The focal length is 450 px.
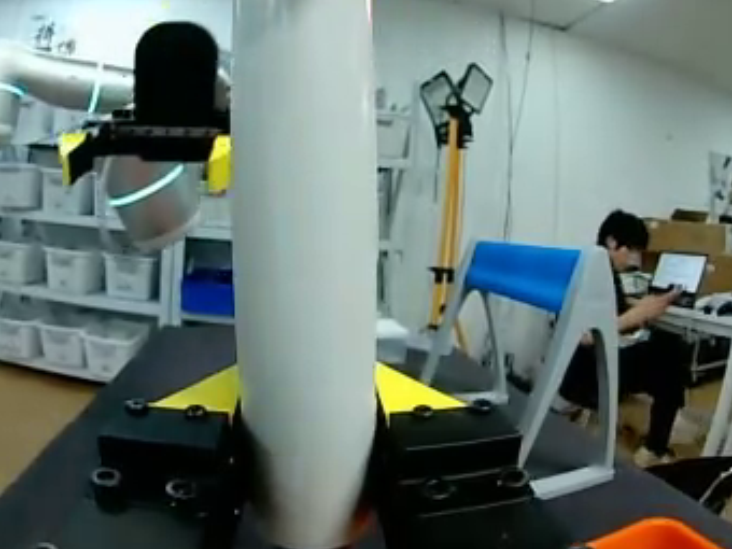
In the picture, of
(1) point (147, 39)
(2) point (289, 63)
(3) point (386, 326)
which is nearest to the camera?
(2) point (289, 63)

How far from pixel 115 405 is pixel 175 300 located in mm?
1693

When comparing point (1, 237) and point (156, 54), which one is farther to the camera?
point (1, 237)

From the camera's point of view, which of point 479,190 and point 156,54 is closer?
point 156,54

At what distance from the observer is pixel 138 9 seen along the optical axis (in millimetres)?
2360

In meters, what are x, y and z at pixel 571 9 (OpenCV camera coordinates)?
(1.549, -1.807, 2.623)

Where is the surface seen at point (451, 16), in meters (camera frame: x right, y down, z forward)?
(0.640, -1.761, 2.763)

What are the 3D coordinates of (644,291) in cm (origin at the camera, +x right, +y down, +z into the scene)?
(150.5, 14.9, 212.5)

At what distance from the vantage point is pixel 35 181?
1906 mm

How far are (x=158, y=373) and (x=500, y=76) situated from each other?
9.727ft

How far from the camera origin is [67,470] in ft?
1.232

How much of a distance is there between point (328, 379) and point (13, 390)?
2607mm

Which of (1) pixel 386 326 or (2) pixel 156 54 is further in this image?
(1) pixel 386 326

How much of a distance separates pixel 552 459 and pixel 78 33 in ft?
10.964

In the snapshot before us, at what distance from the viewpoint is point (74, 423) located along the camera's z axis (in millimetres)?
477

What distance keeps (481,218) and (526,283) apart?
2.535 meters

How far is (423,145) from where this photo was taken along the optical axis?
9.160 feet

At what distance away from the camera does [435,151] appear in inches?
110.60

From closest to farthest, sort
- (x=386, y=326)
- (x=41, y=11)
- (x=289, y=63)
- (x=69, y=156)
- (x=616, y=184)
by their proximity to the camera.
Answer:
(x=289, y=63) < (x=69, y=156) < (x=386, y=326) < (x=41, y=11) < (x=616, y=184)

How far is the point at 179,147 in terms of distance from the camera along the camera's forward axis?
0.309 meters

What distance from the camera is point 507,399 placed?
715mm

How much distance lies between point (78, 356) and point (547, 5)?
371.6 centimetres

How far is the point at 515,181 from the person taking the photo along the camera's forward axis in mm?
2995
